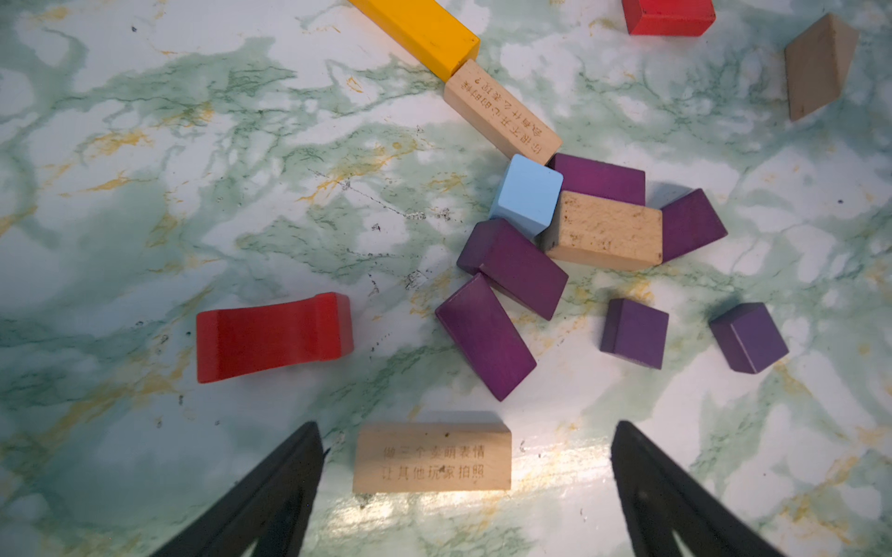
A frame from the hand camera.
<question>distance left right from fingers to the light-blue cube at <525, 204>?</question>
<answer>Right by 3.4 cm</answer>
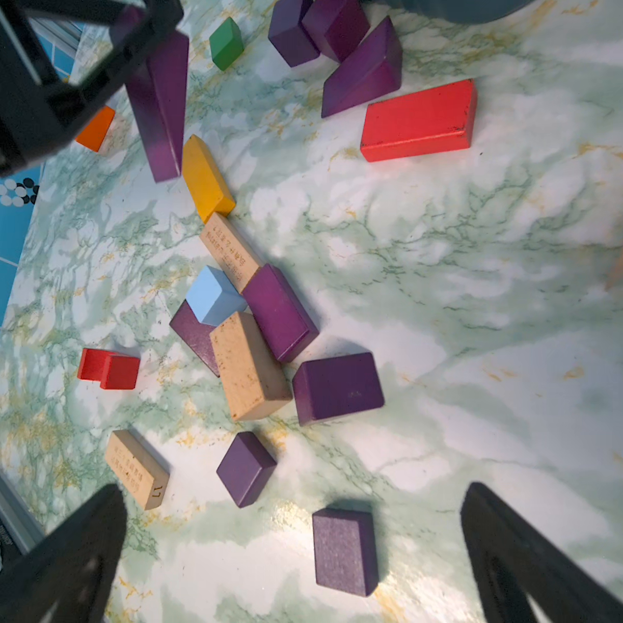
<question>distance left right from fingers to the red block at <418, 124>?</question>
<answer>Right by 7.3 cm</answer>
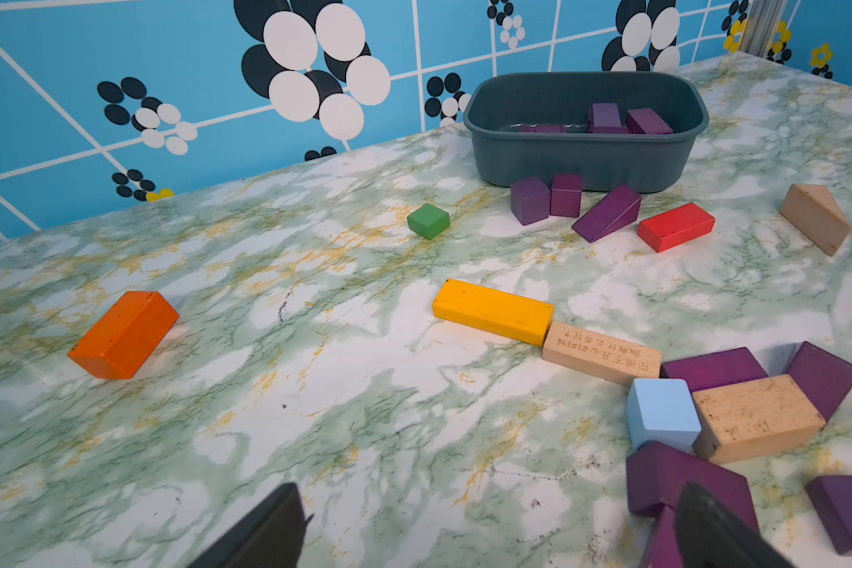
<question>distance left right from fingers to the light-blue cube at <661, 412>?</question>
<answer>Right by 10.0 cm</answer>
